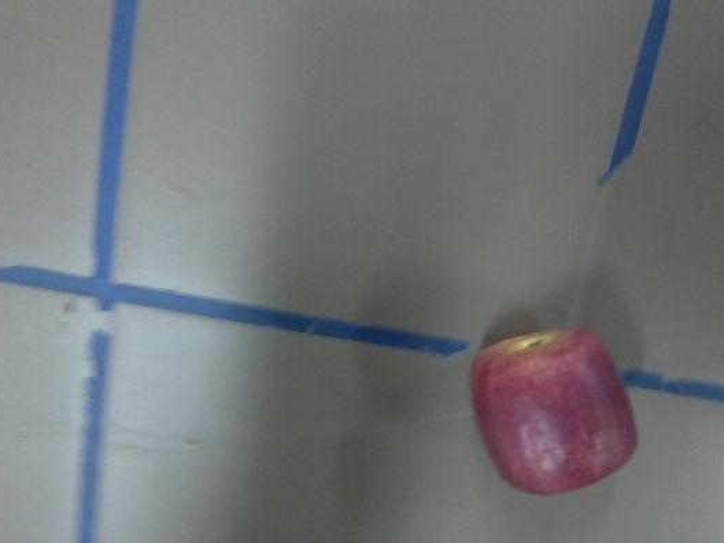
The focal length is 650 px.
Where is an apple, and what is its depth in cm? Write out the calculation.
Position in the image: (555, 416)
Edge pixels: (528, 335), (579, 487)
Size in the image = sqrt((579 - 528)**2 + (487 - 335)**2) = 160 px
True size ~ 8.0 cm
Distance from the camera = focal length * true size / size in the image = 650 * 8.0 / 160 = 32.5 cm
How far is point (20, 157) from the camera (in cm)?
30.6
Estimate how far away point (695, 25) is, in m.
0.31
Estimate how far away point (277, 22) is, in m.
0.30
